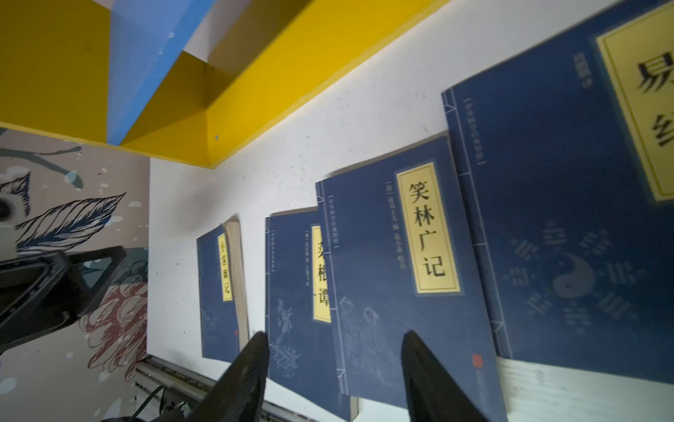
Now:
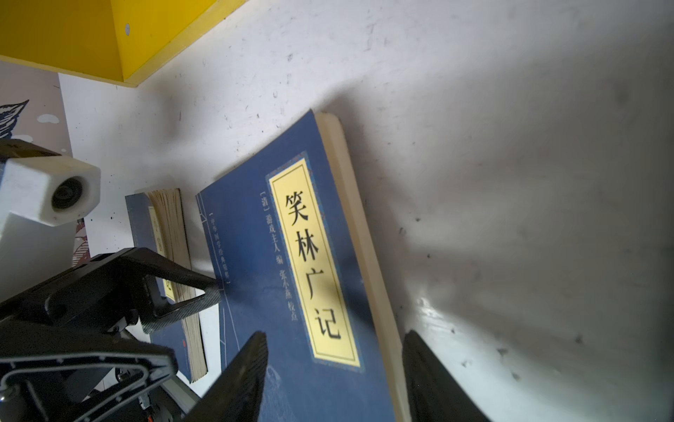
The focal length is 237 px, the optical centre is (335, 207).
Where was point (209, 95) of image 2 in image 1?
[264, 162]
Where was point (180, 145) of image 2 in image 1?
[242, 194]
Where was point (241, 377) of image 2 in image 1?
on the gripper
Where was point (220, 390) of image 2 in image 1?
on the gripper
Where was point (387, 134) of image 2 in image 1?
[353, 159]
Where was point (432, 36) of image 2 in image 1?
[365, 119]
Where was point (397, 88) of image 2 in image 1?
[355, 140]
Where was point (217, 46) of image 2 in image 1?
[269, 138]
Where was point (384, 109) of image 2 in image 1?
[351, 149]
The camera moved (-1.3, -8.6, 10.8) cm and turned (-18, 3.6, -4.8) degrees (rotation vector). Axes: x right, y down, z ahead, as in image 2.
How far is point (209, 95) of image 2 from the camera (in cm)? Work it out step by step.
In image 1: (264, 162)
Lens distortion: small, but non-square pixels can throw off triangulation
Depth: about 18.2 cm
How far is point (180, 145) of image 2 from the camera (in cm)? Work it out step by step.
In image 1: (242, 194)
Lens distortion: small
Without the rotation = (242, 194) rotated by (18, -3.6, 4.8) degrees = (221, 104)
Disparity in x = 221 - 180 = 41 px
Pixels from centre = 221 - 335 = -114 px
Depth = (focal length * move right - pixels from centre * move ahead) / disparity = (237 * (-1.3) - (-114) * 10.8) / 41 = (-308.1 - (-1231.2)) / 41 = 923.1 / 41 = 22.5 cm
